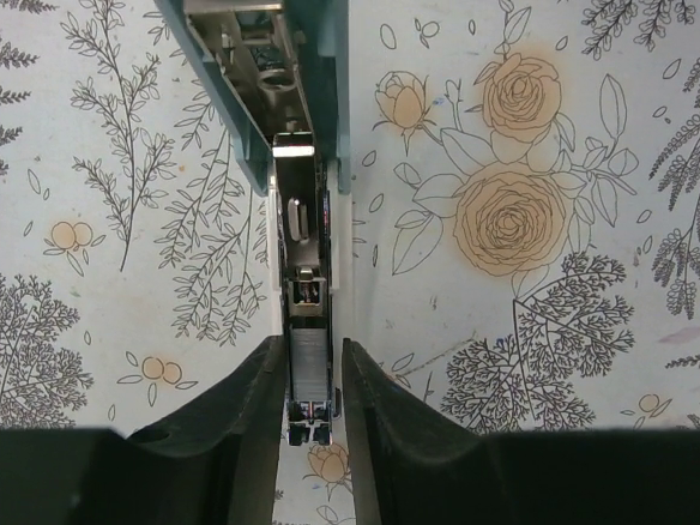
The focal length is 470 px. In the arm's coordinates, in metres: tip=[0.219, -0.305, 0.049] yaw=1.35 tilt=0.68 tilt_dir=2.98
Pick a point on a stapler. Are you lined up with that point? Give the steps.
Stapler: at (270, 60)
Going straight down, the gripper lands at: (314, 345)
Offset right in the image: about -0.005 m
Offset up in the image: about 0.071 m
Image right, in the arm's axes = (cos(yaw), sin(yaw)) = (cos(1.35), sin(1.35)) = (0.219, 0.976)
Image up, in the arm's axes = (-sin(yaw), cos(yaw)) = (-0.976, 0.219)
Move = offset right * image right + offset up * image up = -0.005 * (0.219, 0.976) + 0.071 * (-0.976, 0.219) = (-0.070, 0.011) m
Target = tip + move = (0.219, -0.305) + (-0.070, 0.011) = (0.149, -0.294) m
Distance to move = sqrt((-0.070)^2 + 0.011^2) = 0.071 m
Lined up (within 0.02 m)? 0.071 >= 0.02, so no
